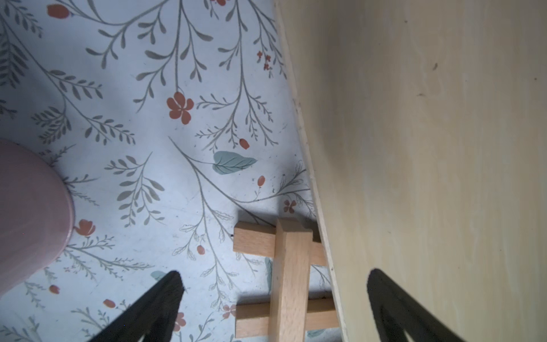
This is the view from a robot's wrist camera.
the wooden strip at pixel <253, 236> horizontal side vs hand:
Left
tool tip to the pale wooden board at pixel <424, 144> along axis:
7.4 cm
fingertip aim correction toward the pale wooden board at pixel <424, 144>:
Right 11.3 cm, then up 4.0 cm
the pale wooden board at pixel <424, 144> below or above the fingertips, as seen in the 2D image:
Above
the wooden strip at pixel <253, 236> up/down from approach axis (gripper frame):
Down 2.1 cm
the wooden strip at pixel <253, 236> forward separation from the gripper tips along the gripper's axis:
4.8 cm
